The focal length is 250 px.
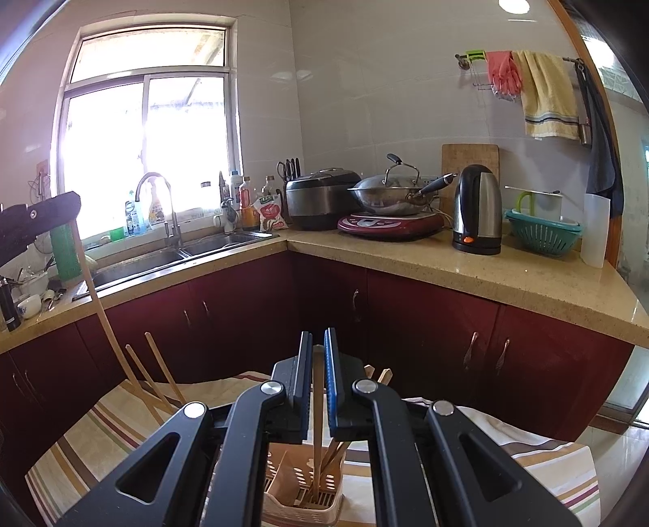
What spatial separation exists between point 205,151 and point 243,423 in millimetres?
1512

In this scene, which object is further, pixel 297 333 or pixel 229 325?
pixel 297 333

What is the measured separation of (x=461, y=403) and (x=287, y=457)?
49.9cm

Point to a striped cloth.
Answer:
(121,430)

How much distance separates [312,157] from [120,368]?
1504mm

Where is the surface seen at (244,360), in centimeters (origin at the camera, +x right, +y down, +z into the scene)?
(-26.7, 30.5, 85.9)

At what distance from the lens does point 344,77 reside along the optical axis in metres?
1.052

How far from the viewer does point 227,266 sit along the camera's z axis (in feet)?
2.446

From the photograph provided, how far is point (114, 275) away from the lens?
0.807m

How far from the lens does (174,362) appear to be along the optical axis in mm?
673

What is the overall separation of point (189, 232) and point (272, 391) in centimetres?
126.5

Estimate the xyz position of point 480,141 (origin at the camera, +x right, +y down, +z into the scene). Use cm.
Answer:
(64.3, -53.6, 70.5)

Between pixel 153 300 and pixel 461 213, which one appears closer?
pixel 461 213

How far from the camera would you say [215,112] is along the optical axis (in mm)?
1173

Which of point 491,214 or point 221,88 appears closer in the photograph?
point 491,214

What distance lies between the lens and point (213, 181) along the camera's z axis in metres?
1.255

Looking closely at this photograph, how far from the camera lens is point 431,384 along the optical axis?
0.555 m

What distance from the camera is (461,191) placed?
0.500 meters
